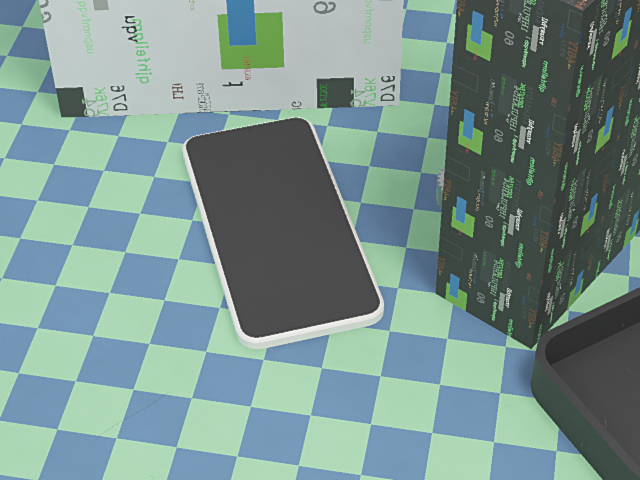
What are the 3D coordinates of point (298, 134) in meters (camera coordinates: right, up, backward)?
(-0.012, 0.061, -0.815)

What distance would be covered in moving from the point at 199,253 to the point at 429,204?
0.429ft

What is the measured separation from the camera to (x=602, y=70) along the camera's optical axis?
608 millimetres

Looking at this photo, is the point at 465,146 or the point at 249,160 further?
the point at 249,160

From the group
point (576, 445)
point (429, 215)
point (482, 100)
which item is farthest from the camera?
point (429, 215)

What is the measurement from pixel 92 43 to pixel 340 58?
14.1 cm

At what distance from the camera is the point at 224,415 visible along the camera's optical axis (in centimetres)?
68.8

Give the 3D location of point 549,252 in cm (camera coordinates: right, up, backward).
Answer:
(10.8, -0.6, -66.5)

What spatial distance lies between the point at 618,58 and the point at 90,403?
30.0cm

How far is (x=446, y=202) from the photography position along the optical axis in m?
0.689

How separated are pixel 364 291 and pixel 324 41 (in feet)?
0.522

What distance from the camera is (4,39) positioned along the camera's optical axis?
2.924 feet

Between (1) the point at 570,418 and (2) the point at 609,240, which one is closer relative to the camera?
(1) the point at 570,418

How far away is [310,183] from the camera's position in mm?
787

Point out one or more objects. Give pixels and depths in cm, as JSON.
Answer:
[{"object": "phone", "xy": [280, 234], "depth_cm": 76.0}]

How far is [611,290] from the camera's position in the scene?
74.1 cm

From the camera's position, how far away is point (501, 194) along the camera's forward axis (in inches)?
25.91

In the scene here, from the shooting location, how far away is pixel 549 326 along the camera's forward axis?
72.0 cm
